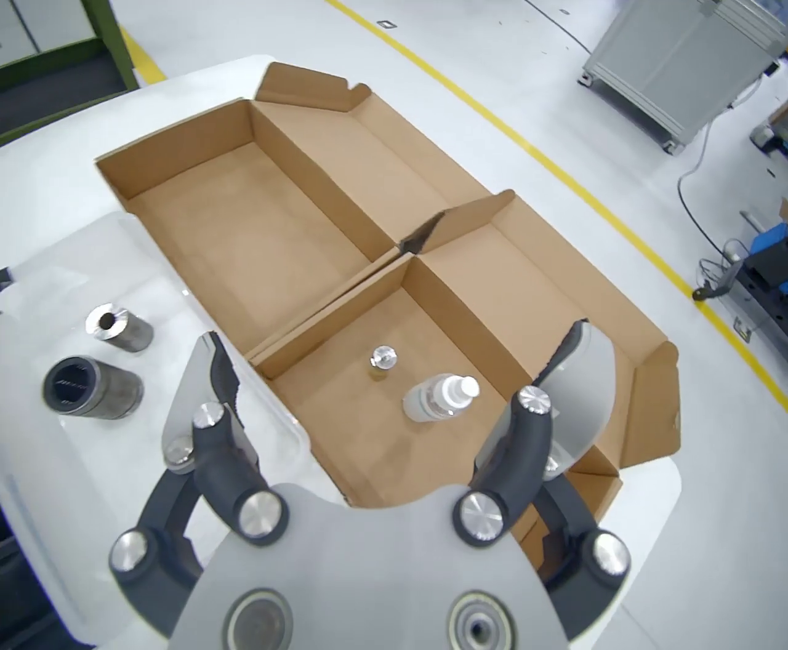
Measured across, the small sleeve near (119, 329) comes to 0.038 meters.
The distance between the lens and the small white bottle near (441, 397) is 0.241 meters.
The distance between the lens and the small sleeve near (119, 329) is 0.280 meters.
